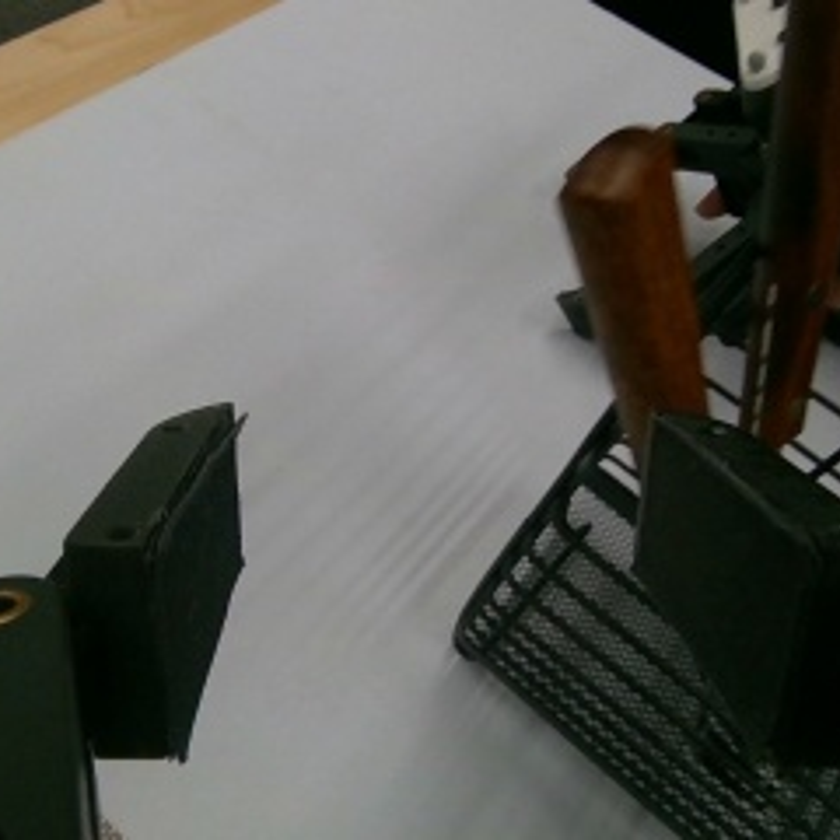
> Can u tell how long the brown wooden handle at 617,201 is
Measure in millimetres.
37
